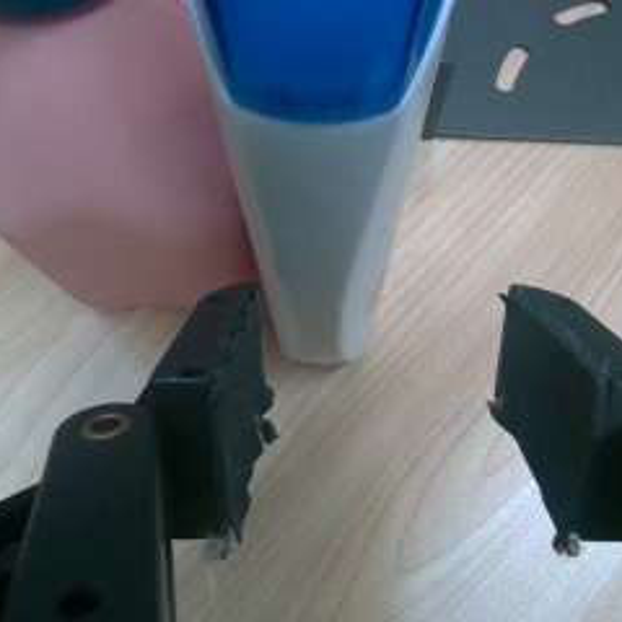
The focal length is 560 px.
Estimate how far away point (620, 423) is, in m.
0.075
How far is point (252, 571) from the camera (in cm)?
16.5
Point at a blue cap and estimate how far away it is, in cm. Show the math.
Location: (317, 58)
Edge pixels: (218, 60), (418, 60)
Span in the image = 418 - 218 = 200 px
True span ≈ 2.2 cm
Distance = focal length · true span / span in the image = 560 · 2.2 / 200 = 6.2 cm
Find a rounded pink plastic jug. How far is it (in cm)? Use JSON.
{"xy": [86, 123], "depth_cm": 10.6}
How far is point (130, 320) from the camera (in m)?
0.191
